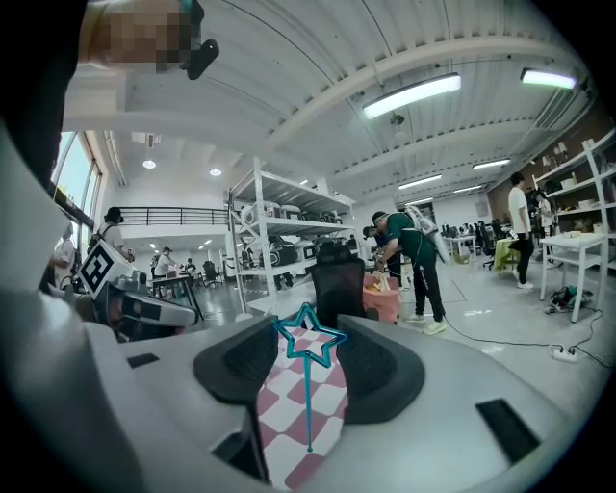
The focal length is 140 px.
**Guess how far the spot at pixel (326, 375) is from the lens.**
around 34.6 centimeters

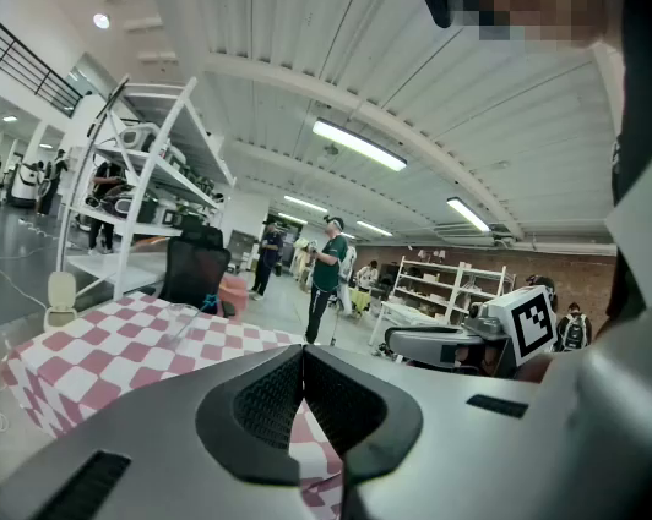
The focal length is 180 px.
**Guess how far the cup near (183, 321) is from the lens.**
around 55.5 centimeters

